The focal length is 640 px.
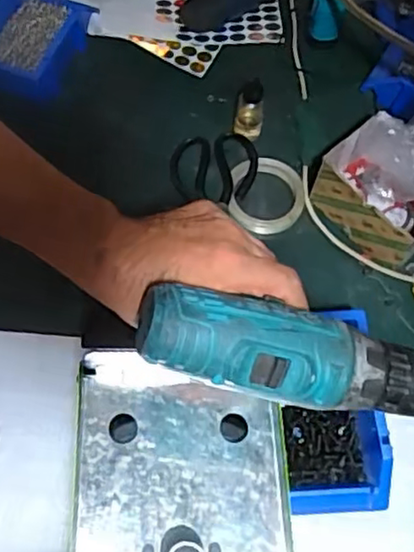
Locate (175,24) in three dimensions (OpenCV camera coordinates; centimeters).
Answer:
(-4.6, -36.6, 88.8)

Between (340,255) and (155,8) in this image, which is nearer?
(340,255)

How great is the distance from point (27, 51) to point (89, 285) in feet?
1.718

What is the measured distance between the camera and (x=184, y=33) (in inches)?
34.83

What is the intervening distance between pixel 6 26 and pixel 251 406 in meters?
0.623

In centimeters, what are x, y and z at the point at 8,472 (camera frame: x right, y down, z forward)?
(-19.8, 19.2, 66.4)

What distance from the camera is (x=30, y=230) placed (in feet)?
1.332

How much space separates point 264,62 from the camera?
34.30 inches

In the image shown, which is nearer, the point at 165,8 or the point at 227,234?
the point at 227,234

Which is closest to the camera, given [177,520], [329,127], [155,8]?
[177,520]

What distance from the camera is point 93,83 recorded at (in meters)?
0.827

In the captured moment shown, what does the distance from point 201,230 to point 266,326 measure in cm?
8.4

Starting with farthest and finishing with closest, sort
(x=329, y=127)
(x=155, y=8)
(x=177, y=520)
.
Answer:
(x=155, y=8)
(x=329, y=127)
(x=177, y=520)

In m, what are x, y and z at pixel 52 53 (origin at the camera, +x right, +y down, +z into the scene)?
(-0.208, -0.301, 0.822)

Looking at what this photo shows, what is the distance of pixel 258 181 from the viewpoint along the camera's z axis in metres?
0.805

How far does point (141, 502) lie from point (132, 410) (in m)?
0.058

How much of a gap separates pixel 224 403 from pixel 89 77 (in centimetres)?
53.0

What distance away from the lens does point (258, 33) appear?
897 mm

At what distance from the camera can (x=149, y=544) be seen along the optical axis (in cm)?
43.1

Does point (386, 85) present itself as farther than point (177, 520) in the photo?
Yes

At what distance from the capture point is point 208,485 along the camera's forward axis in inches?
17.74

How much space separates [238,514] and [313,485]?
22.3cm

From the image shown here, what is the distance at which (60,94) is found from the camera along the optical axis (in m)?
0.805
